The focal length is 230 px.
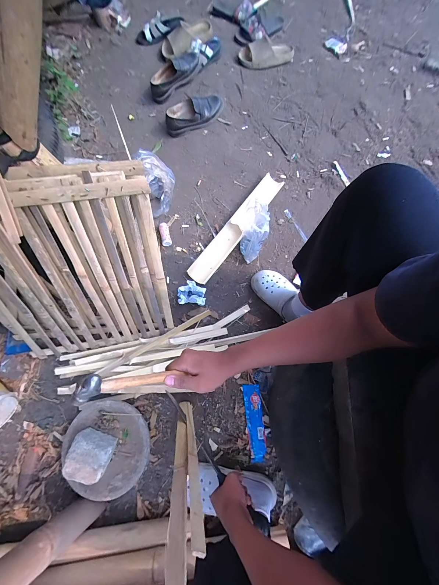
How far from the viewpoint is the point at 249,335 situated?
2.563ft

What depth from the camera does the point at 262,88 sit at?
1.063m

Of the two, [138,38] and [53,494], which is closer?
[53,494]

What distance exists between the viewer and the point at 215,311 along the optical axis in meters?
0.828

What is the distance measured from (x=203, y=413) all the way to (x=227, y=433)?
94mm

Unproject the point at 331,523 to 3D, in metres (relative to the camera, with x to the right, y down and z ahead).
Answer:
(0.228, 0.470, 0.470)

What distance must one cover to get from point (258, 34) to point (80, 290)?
135.2 cm

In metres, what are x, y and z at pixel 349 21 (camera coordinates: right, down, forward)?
(0.652, -1.359, 1.160)

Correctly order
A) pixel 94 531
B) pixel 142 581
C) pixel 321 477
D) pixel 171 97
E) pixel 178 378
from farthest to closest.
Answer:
1. pixel 171 97
2. pixel 94 531
3. pixel 142 581
4. pixel 321 477
5. pixel 178 378

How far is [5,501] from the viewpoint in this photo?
67.6cm

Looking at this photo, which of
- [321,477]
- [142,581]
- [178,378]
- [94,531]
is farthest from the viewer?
[94,531]

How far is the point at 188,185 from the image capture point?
0.972 meters

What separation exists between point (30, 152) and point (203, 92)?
895 millimetres

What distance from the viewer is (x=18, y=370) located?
0.781 meters

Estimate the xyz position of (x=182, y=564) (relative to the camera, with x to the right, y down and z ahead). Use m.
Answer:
(-0.047, 0.344, 0.292)

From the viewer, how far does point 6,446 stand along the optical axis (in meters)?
0.729

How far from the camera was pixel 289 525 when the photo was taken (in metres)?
0.641

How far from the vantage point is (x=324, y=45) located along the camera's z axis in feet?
3.646

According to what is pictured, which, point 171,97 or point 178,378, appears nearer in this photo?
point 178,378

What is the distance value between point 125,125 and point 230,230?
26.62 inches

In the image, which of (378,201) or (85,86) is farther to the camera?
(85,86)

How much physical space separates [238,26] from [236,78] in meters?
0.274

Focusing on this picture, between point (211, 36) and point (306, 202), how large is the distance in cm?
86.3
